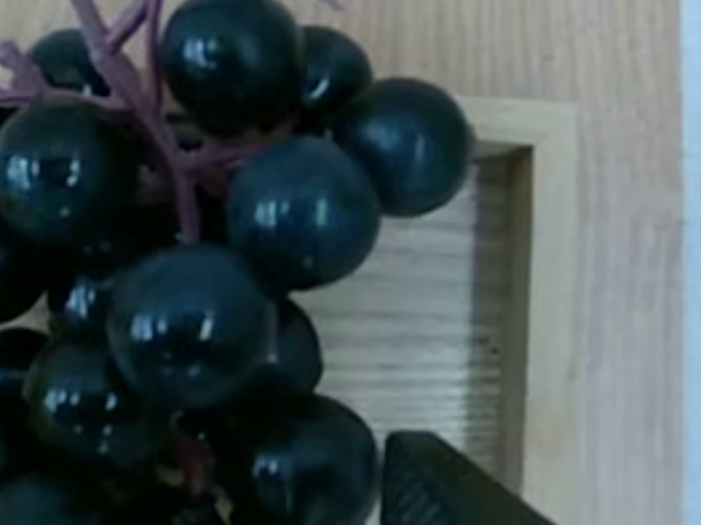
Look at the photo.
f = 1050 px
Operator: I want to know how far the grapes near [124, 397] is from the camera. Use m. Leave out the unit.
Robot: 0.139
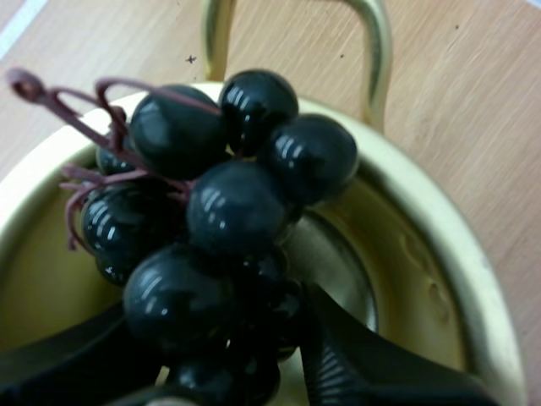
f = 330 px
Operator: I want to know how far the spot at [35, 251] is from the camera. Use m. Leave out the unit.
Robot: 0.111
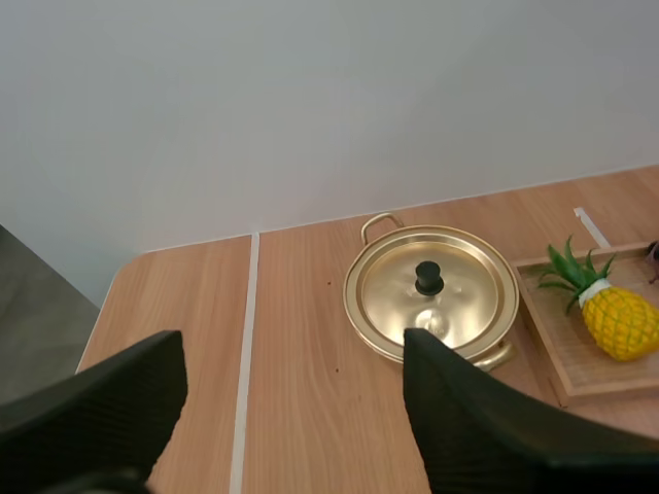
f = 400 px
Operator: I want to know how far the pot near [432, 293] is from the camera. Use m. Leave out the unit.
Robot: 0.387
